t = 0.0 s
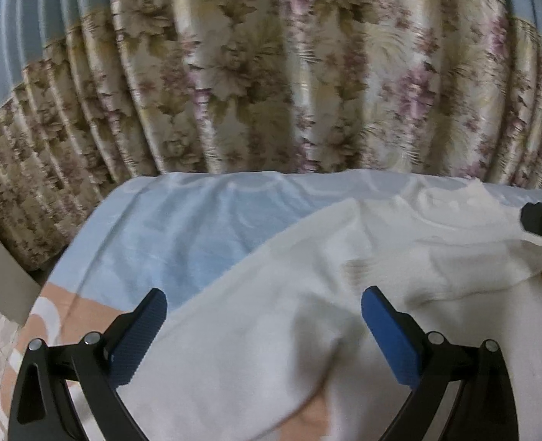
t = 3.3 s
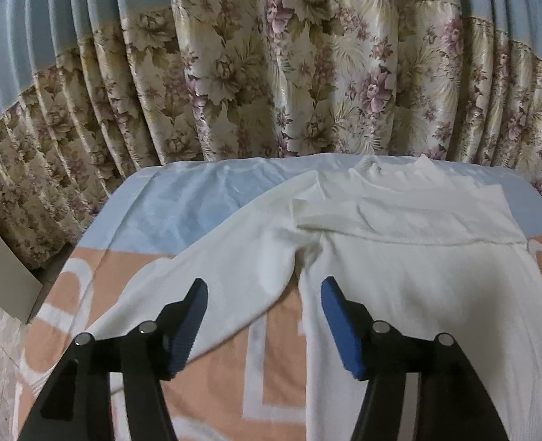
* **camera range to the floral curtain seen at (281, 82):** 50 cm.
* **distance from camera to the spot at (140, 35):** 39 cm.
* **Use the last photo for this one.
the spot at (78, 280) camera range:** 24 cm.
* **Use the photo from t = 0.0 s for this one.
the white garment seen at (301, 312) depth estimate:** 18 cm.
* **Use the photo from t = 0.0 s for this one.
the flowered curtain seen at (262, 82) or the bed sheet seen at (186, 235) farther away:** The flowered curtain.
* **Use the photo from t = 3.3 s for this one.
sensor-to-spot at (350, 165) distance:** 40 cm.
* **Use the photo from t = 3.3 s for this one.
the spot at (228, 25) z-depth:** 43 cm.
